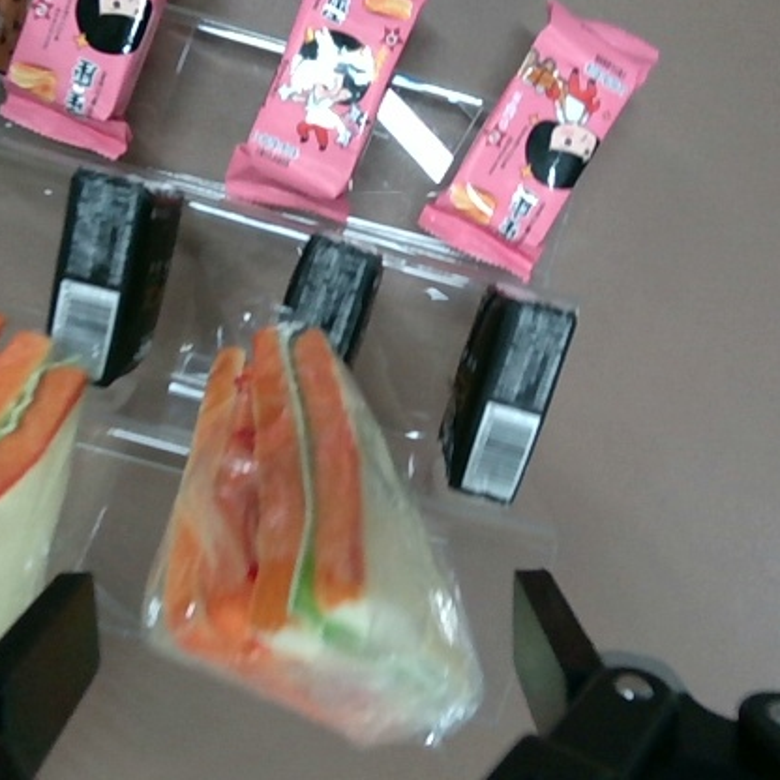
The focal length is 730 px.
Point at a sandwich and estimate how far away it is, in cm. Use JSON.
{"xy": [304, 539], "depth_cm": 15.2}
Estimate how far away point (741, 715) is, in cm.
9.4
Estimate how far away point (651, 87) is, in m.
0.380
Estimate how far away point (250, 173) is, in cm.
32.9
